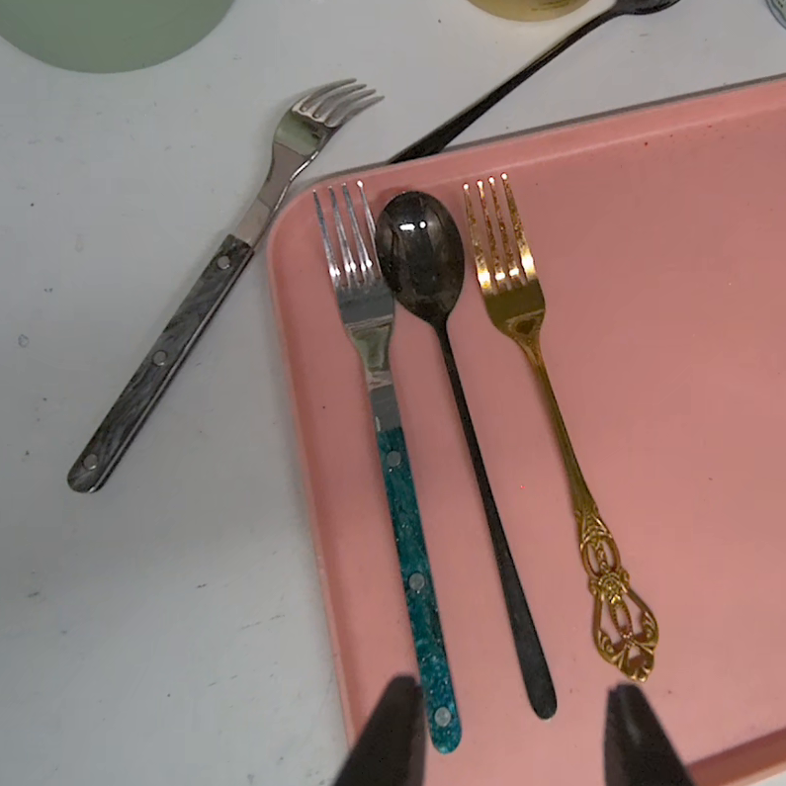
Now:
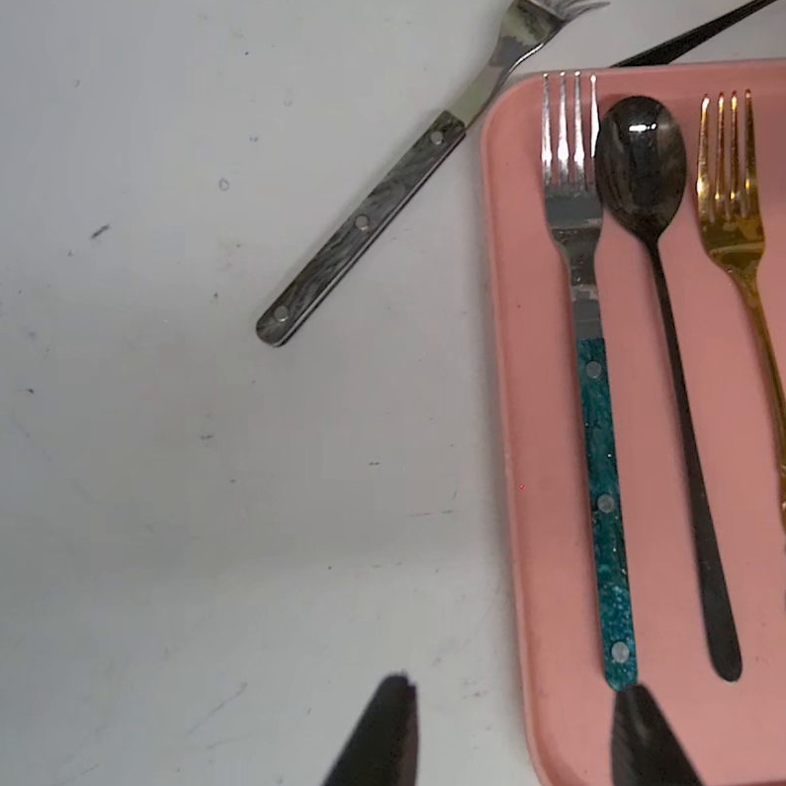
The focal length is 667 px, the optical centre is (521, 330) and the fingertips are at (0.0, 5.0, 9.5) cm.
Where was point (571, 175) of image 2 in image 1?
[355, 277]
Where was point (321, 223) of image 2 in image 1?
[123, 365]
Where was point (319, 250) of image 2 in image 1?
[121, 393]
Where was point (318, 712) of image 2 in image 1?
out of view
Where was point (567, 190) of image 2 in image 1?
[352, 292]
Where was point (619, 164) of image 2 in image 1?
[398, 261]
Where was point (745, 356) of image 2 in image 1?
[537, 416]
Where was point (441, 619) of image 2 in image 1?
[279, 719]
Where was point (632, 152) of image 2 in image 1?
[407, 248]
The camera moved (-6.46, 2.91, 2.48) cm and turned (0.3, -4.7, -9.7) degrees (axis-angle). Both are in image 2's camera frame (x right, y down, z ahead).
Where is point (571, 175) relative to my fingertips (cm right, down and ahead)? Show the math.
Same point in image 1: (355, 277)
Lens distortion: small
With the camera's turn undone = (355, 277) rotated by (-0.3, 4.7, 9.7) degrees = (423, 259)
Disparity in x = 423 − 571 = -148 px
Pixels from centre = 423 − 521 = -98 px
Depth = (focal length × move right − pixels from centre × move ahead) / disparity = (667 × (-6.46) − (-98) × 2.48) / (-148) = (-4308.82 − (-243.04)) / (-148) = -4065.78 / (-148) = 27.5 cm
Right of the camera ≈ 2.1 cm
Down from the camera ≈ -6.0 cm
Offset = (right, down, depth) − fingertips = (2.1, -6.0, 27.5) − (0.0, 5.0, 9.5) = (2.1, -11.0, 18.0) cm
Between the fingers? no
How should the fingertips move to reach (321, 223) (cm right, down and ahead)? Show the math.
Same point in image 1: (123, 365)
Lens distortion: small
With the camera's turn undone = (123, 365) rotated by (-0.3, 4.7, 9.7) degrees = (193, 307)
Disparity in x = 193 − 321 = -128 px
Pixels from centre = 193 − 521 = -328 px
Depth = (focal length × move right − pixels from centre × move ahead) / disparity = (667 × (-6.46) − (-328) × 2.48) / (-128) = (-4308.82 − (-813.44)) / (-128) = -3495.38 / (-128) = 27.3 cm
Right of the camera ≈ -8.2 cm
Down from the camera ≈ -4.1 cm
Offset = (right, down, depth) − fingertips = (-8.2, -4.1, 27.3) − (0.0, 5.0, 9.5) = (-8.2, -9.1, 17.8) cm
Between the fingers? no
